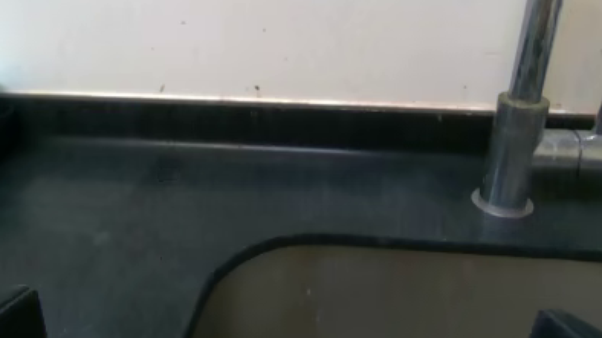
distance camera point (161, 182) approx. 454mm
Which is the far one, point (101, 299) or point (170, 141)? point (170, 141)
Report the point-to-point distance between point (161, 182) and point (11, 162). approx. 163mm
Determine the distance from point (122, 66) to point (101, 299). approx. 260mm
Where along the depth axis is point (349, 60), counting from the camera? approx. 474mm
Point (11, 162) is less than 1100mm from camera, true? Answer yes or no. yes
